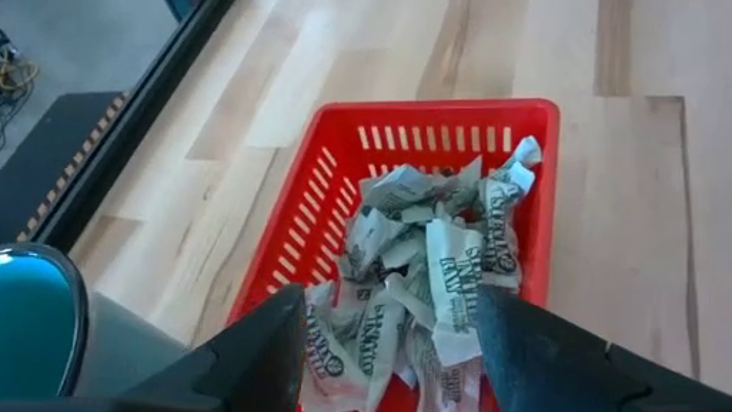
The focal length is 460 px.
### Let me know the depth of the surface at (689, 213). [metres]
0.211

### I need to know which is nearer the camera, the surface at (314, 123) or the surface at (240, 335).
surface at (240, 335)

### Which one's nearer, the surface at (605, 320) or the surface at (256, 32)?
surface at (605, 320)

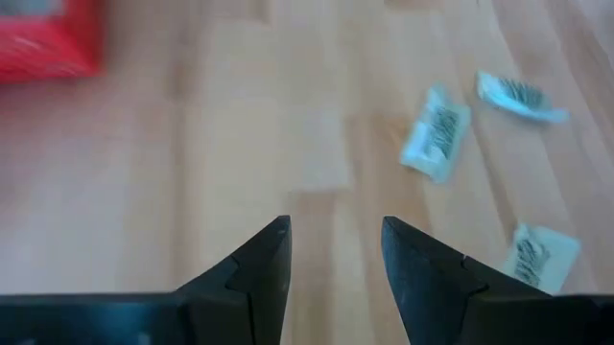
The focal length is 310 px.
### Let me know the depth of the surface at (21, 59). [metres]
0.168

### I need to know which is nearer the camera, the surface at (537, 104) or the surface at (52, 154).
surface at (52, 154)

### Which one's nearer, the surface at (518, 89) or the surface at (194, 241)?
surface at (194, 241)

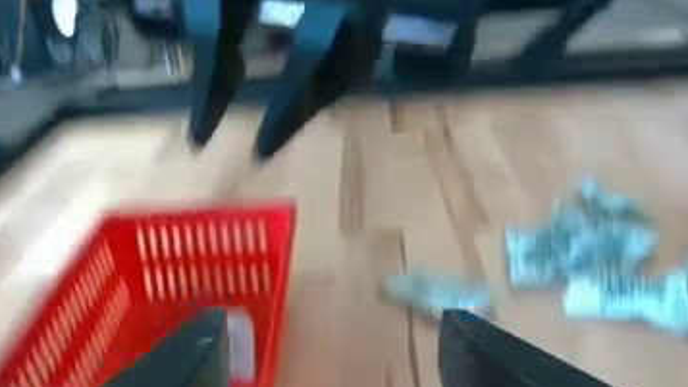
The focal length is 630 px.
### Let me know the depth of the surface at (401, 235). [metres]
0.416

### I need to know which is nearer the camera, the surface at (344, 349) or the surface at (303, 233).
surface at (344, 349)

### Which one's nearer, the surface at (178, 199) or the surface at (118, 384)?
surface at (118, 384)

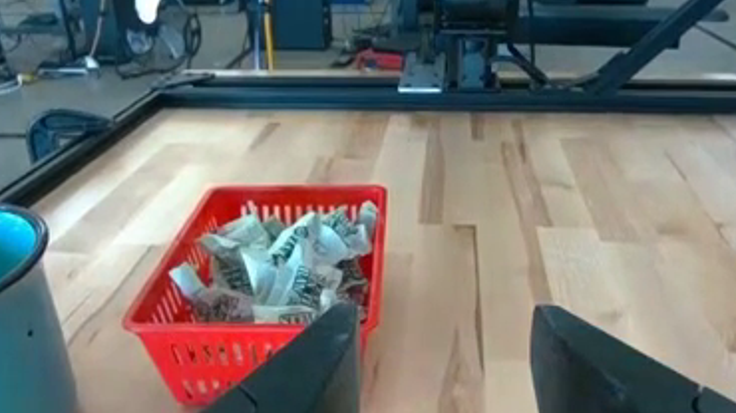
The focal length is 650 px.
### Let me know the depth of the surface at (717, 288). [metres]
0.383

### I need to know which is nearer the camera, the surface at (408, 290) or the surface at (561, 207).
surface at (408, 290)

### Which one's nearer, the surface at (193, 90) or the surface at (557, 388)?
surface at (557, 388)

